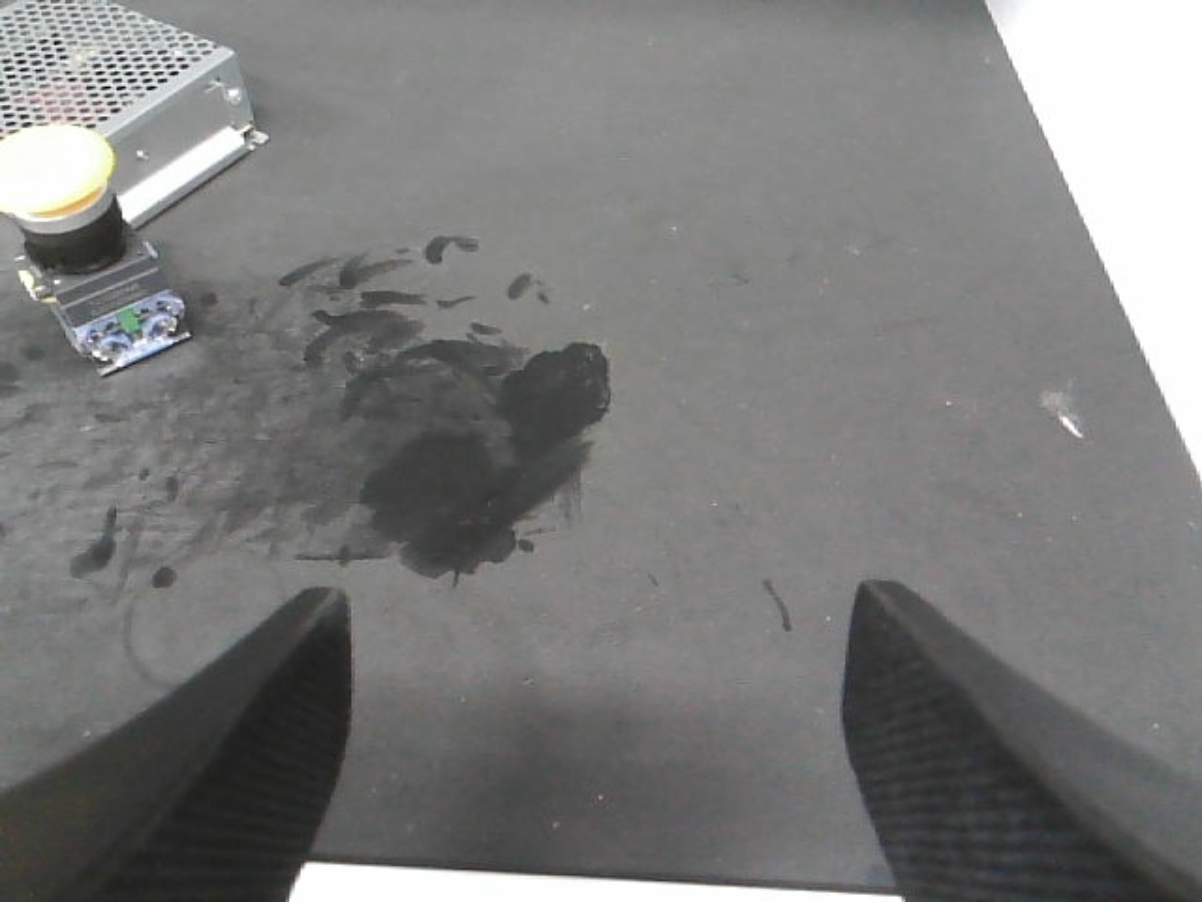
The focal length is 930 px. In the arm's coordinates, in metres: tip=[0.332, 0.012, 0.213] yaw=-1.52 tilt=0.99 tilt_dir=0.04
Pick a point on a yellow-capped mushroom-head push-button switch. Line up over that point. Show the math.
Yellow-capped mushroom-head push-button switch: at (57, 168)
Where the gripper would land: (574, 864)
Error right in the picture ~ -0.160 m
Error up in the picture ~ 0.177 m
Picture right, in the arm's axes = (cos(yaw), sin(yaw)) = (cos(-1.52), sin(-1.52)) = (0.051, -0.999)
Picture up, in the arm's axes = (-sin(yaw), cos(yaw)) = (0.999, 0.051)
Move = error right * picture right + error up * picture up = -0.160 * (0.051, -0.999) + 0.177 * (0.999, 0.051) = (0.169, 0.169) m
New position = tip + move = (0.332, 0.012) + (0.169, 0.169) = (0.501, 0.181) m
Length of the move = sqrt(0.169**2 + 0.169**2) = 0.239 m
Lined up to begin with (within 0.02 m)? 0.239 >= 0.02, so no
